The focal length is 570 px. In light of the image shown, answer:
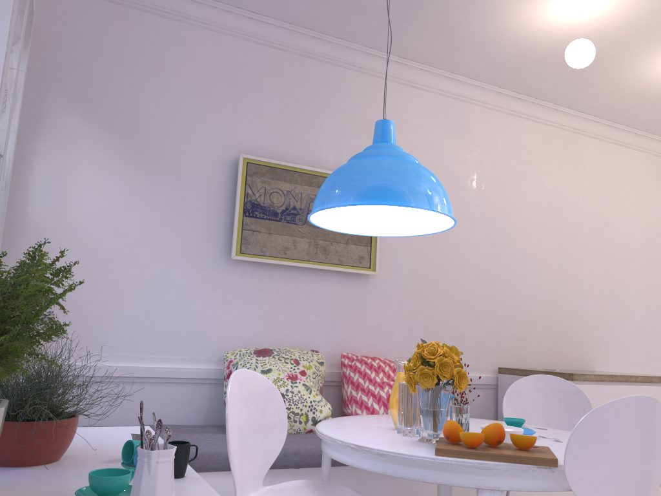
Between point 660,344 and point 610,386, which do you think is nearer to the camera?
point 610,386

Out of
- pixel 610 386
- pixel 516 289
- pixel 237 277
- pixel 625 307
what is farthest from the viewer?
pixel 625 307

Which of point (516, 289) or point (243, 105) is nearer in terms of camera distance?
point (243, 105)

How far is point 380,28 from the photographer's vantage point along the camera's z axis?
11.9 feet

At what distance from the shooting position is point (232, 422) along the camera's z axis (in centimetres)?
185

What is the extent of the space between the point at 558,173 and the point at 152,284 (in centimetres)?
328

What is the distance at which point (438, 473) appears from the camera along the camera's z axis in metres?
1.69

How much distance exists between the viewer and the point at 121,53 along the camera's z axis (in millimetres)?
3217

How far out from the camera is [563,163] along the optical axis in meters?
4.67

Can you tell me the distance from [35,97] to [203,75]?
92 centimetres

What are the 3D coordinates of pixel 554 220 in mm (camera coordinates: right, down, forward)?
(1772, -217, 4536)

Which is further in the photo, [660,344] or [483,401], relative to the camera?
[660,344]

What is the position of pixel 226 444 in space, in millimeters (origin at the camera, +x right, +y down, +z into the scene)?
(-463, 874, 2545)

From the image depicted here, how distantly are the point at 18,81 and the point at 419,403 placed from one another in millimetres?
2214

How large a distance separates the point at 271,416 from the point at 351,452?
13.5 inches

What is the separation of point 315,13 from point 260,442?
259 cm

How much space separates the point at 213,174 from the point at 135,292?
0.82 metres

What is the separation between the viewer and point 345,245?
361cm

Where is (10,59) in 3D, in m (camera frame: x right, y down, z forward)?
(-1.23, -0.73, 2.20)

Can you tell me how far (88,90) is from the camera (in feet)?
10.2

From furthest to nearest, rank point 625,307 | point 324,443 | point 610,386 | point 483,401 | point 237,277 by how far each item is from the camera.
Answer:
point 625,307, point 483,401, point 610,386, point 237,277, point 324,443

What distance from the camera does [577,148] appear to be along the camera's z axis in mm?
4757

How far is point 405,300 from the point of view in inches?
151
